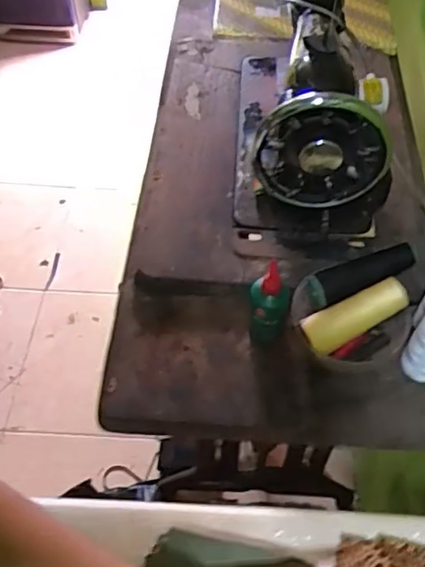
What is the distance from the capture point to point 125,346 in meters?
0.670

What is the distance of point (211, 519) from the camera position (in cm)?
55.6

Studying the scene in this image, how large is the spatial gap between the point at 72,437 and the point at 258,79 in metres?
0.874

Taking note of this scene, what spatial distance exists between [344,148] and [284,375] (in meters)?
0.247

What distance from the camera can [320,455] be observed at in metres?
1.195

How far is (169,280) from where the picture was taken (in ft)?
2.356

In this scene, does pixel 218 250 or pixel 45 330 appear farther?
pixel 45 330

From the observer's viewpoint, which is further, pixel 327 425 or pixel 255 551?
pixel 327 425

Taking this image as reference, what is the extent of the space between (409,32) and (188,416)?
28.37 inches

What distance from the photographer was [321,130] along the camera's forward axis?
596mm

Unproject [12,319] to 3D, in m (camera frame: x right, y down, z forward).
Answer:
(-0.499, 0.089, 1.532)

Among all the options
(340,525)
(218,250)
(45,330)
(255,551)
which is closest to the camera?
(255,551)

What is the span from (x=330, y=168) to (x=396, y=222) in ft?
0.565

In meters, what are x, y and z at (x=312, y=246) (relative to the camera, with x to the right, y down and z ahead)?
(0.120, -0.044, 0.725)

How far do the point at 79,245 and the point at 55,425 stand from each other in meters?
0.539

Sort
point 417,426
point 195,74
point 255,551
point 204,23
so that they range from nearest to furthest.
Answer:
point 255,551, point 417,426, point 195,74, point 204,23

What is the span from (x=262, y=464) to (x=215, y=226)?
66.3 cm

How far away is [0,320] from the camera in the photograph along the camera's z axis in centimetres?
152.1

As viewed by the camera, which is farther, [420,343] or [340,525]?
[420,343]

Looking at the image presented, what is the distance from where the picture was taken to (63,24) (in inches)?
88.15

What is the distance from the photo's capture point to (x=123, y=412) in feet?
2.068

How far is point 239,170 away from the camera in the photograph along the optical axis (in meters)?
0.811

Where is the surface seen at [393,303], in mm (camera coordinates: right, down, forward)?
(188, 21, 621)
